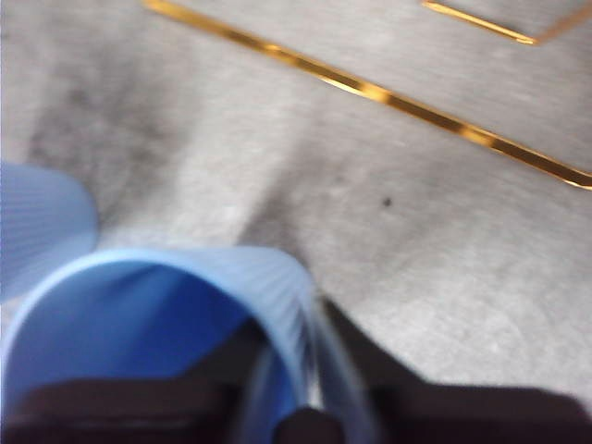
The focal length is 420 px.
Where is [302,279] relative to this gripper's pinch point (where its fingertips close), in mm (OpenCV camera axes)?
(0, 0, 51)

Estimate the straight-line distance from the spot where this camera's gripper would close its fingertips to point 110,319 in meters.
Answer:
0.067

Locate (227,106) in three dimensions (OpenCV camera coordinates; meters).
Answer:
(-0.036, -0.054, 0.199)

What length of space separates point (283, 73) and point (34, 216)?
126 mm

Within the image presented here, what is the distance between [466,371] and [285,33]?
0.572ft

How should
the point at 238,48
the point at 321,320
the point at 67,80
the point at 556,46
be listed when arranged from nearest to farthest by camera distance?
the point at 321,320
the point at 556,46
the point at 238,48
the point at 67,80

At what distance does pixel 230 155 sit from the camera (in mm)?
201

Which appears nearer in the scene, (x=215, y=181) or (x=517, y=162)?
(x=517, y=162)

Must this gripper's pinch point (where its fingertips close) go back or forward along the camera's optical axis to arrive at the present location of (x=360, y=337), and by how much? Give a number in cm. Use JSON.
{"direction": "back", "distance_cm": 3.4}

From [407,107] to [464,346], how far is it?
4.34 inches

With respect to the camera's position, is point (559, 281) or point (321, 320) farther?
point (559, 281)

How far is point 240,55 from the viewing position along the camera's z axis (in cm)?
19.4

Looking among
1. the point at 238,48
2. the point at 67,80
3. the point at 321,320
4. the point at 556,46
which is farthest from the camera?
the point at 67,80

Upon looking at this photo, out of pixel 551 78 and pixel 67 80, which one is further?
pixel 67 80

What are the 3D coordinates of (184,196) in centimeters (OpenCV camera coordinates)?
(-6.0, -1.2, 20.9)

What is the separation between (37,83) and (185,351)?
0.524ft

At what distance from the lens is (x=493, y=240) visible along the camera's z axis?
0.596 ft

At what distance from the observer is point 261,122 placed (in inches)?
7.72

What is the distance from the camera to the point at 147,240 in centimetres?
21.7

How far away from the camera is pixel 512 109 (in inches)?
6.83

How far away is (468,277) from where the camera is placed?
18.6 centimetres

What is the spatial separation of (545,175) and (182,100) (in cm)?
16.6

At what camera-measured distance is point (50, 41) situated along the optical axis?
0.700 ft

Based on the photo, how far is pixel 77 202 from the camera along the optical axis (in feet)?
0.689

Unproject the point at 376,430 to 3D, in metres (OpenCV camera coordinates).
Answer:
(0.012, 0.035, 0.070)

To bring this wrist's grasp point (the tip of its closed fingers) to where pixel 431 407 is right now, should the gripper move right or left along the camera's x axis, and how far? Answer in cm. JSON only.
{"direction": "right", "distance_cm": 1.7}

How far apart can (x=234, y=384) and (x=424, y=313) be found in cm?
13.8
